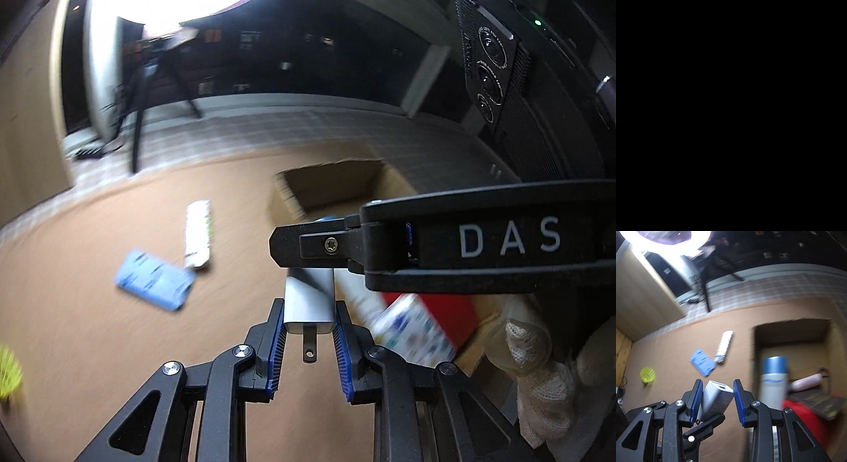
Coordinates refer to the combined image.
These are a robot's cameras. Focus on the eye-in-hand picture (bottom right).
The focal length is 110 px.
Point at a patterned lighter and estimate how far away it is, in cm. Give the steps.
Location: (724, 346)
Edges: (717, 363), (729, 330)
Size in the image = √((729 - 717)² + (363 - 330)²) = 35 px
True size ≈ 8.7 cm
Depth = focal length × true size / size in the image = 110 × 8.7 / 35 = 27.3 cm
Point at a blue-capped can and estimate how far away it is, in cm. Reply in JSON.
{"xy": [773, 378], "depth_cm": 15.6}
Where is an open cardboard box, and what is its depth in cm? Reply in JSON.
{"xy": [791, 330], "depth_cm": 16.6}
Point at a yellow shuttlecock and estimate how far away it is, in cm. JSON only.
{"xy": [647, 374], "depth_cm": 36.5}
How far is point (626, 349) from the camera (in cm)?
64.5
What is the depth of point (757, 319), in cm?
25.3
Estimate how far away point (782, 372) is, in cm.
15.2
